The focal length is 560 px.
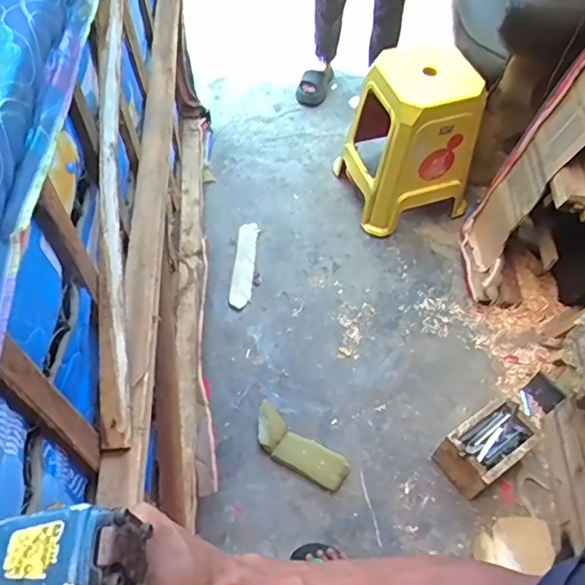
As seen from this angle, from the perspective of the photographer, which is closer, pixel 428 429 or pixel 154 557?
pixel 154 557

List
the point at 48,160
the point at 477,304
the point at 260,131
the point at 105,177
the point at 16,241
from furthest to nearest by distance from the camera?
the point at 260,131
the point at 477,304
the point at 105,177
the point at 48,160
the point at 16,241

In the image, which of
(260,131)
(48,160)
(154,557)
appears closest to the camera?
(154,557)

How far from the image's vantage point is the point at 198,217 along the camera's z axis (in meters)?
1.670

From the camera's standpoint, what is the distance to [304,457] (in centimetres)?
140.7

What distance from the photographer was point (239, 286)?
167.4 centimetres

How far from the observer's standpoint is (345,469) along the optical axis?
140.5 cm

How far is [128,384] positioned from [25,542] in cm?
59.6

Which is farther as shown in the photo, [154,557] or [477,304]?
[477,304]

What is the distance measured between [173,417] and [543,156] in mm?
1114

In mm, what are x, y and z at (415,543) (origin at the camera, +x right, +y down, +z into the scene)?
(297, 608, 1357)

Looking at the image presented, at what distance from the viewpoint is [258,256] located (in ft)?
5.706

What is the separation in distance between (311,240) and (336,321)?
298mm

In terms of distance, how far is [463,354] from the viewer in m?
1.647

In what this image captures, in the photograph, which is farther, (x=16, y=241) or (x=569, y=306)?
(x=569, y=306)

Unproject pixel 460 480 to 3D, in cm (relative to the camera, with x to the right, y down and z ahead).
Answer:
(42.0, 47.2, 140.7)

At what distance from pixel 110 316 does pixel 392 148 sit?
983 mm

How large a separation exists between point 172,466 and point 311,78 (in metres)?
1.441

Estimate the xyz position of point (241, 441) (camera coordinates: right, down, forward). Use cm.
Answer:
(-13.1, 38.1, 143.2)

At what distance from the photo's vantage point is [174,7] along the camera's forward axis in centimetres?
153.5

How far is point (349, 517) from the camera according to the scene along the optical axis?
1378mm

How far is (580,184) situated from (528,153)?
0.550ft

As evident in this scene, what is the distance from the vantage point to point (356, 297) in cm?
169.6
